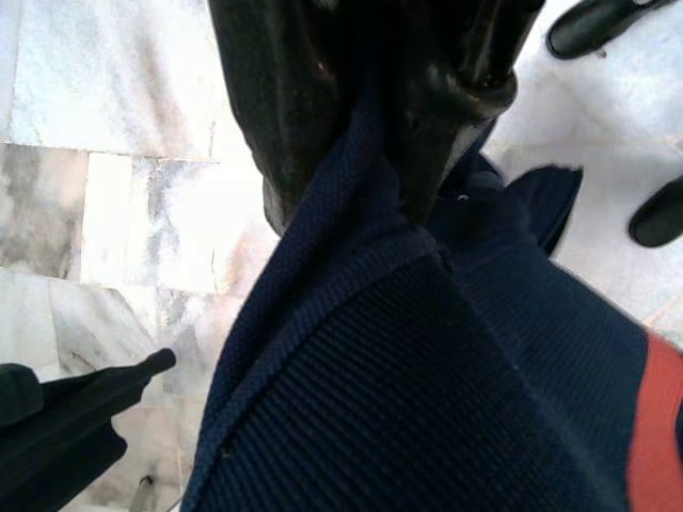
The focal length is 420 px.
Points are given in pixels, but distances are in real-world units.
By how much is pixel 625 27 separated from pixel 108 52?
2.944ft

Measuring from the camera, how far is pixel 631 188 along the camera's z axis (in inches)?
24.78

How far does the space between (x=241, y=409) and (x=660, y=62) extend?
2.515ft

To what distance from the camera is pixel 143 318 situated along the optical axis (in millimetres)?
941

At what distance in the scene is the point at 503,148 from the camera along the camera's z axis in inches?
26.42

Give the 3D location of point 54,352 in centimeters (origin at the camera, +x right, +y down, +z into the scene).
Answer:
(-69.6, 21.9, 102.2)

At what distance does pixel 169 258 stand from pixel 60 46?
484 mm

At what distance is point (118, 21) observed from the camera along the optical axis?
32.41 inches

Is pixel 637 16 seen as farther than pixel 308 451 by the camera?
Yes

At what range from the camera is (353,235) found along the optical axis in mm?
61

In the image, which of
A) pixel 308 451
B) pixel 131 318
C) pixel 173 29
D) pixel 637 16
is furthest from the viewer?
pixel 131 318

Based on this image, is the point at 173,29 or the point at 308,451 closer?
the point at 308,451

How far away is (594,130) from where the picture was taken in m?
0.63

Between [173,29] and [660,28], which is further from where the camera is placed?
[173,29]

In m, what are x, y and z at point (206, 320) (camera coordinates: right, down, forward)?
(-0.288, 0.123, 0.902)

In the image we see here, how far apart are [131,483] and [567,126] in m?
1.22

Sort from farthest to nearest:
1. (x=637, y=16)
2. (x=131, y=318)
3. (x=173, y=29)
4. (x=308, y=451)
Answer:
(x=131, y=318), (x=173, y=29), (x=637, y=16), (x=308, y=451)

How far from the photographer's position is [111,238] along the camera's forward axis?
3.019 ft

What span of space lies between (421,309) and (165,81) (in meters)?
0.91

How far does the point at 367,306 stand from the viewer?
5.9 centimetres

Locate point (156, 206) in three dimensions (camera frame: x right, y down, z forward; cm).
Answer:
(-38.4, -11.5, 87.7)

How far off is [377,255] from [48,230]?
1.12m

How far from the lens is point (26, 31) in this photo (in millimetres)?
877
